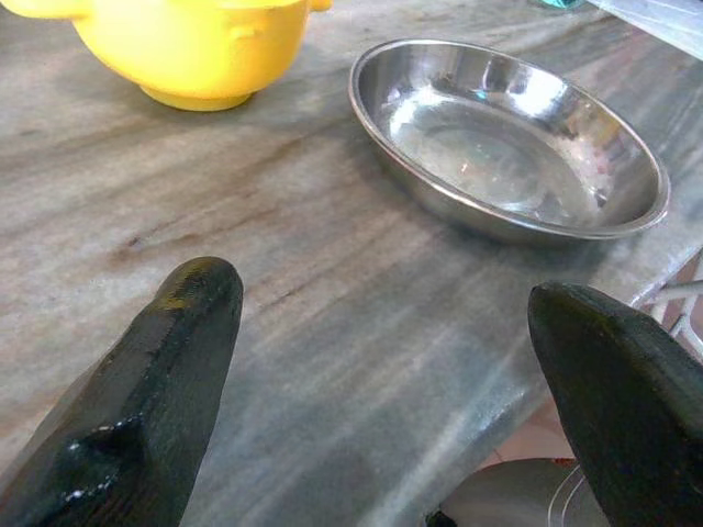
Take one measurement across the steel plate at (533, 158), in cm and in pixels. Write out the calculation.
Physical span ≈ 14.3 cm
Edges: (348, 90), (666, 208)
Apparent span = √((666 − 348)² + (208 − 90)²) = 339 px
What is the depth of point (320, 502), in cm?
10.9
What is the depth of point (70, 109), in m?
0.18
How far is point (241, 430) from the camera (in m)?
0.12
